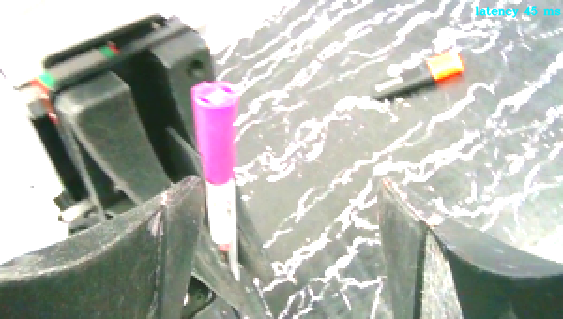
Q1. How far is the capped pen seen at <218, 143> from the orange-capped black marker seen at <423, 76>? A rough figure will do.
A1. It comes to 16 inches.

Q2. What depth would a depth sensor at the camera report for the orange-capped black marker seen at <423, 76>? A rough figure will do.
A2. It's 19 inches away.

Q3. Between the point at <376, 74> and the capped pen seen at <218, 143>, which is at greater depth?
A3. The point at <376, 74>.

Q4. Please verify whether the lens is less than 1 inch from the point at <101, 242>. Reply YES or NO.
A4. NO.

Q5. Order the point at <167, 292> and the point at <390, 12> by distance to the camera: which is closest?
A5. The point at <167, 292> is in front.

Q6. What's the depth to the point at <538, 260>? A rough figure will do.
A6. Close to 3 inches.

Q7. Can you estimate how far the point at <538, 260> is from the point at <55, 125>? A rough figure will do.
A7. Straight line: 6 inches.

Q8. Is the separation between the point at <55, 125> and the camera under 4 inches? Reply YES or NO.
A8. NO.

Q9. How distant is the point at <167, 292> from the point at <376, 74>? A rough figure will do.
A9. They're about 18 inches apart.

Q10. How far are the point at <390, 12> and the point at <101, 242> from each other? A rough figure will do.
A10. Somewhere around 22 inches.

